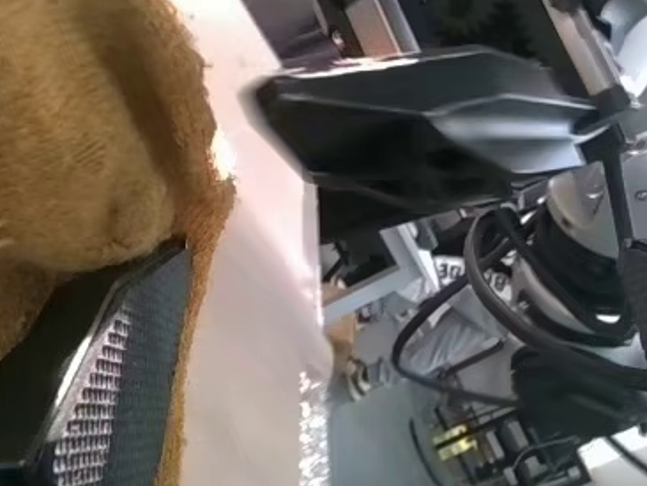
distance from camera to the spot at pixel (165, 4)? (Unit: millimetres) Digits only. 77
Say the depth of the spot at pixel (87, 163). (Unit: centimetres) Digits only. 7.4
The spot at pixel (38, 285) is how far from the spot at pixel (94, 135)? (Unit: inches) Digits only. 0.8
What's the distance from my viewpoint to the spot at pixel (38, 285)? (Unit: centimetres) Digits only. 8.2
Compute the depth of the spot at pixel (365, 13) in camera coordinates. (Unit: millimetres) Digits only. 153
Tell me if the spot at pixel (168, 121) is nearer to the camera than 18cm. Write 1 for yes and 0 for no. 1
